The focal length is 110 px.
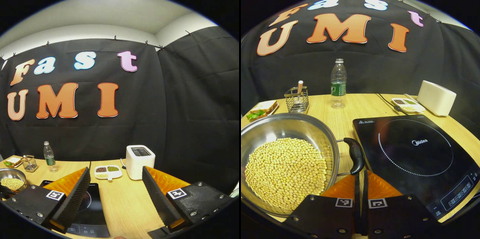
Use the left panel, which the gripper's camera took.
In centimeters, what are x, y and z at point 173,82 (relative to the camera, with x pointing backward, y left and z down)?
(-90.0, -53.0, -41.7)

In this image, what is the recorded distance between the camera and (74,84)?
2.610 feet

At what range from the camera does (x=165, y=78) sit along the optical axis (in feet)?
3.223

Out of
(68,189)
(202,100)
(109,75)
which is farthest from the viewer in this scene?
(109,75)

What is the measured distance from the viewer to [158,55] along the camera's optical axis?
3.338ft

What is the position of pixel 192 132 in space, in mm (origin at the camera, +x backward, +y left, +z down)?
(-722, -601, 120)

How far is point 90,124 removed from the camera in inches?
33.04

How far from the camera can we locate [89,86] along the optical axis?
0.832 metres

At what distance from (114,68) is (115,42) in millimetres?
425

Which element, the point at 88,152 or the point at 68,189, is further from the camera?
the point at 88,152

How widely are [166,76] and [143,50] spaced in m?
0.452

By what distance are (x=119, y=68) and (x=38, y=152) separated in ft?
3.757

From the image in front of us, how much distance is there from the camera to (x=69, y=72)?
30.85 inches

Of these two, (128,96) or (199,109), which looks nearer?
(199,109)

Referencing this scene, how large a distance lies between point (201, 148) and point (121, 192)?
695mm

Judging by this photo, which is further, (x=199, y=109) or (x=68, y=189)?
(x=199, y=109)

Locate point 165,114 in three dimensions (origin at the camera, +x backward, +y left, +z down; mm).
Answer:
(-999, -466, -64)

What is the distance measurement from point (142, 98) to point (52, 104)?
78.1 centimetres

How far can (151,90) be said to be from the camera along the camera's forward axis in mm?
960

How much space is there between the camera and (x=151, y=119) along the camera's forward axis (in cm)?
95.5

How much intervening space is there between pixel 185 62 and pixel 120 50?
2.208ft

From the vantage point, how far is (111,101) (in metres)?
0.879

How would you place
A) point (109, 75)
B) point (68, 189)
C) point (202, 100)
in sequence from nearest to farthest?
point (68, 189) → point (202, 100) → point (109, 75)
